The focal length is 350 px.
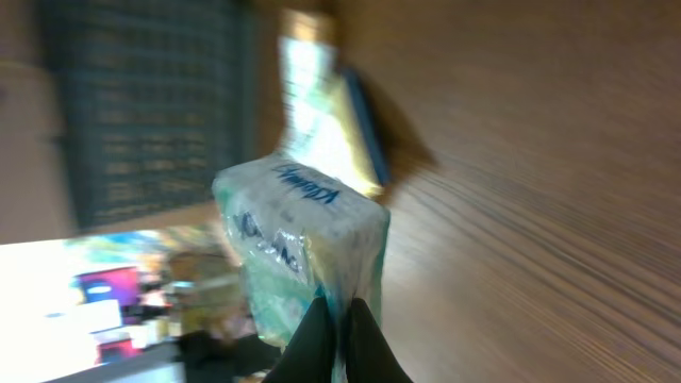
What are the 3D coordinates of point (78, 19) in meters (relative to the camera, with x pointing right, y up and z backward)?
(-0.321, 0.212, -0.424)

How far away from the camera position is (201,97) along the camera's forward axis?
0.547 m

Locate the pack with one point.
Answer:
[303,250]

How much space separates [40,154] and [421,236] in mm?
508

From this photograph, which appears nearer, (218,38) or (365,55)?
(365,55)

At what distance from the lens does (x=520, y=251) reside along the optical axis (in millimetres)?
217

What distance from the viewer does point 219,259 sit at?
2491 mm

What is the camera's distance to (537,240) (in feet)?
0.679

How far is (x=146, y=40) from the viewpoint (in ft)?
1.564

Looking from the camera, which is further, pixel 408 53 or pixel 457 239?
pixel 408 53

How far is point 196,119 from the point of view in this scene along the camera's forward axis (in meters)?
0.552

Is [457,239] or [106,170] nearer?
[457,239]

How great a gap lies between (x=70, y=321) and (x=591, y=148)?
9.465 feet

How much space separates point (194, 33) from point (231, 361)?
19.30 inches

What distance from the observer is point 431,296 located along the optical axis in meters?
0.286

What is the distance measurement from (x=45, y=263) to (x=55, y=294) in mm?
211

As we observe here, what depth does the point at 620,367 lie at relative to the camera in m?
0.177

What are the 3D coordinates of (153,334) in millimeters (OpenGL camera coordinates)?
(-1293, -1017, -2411)
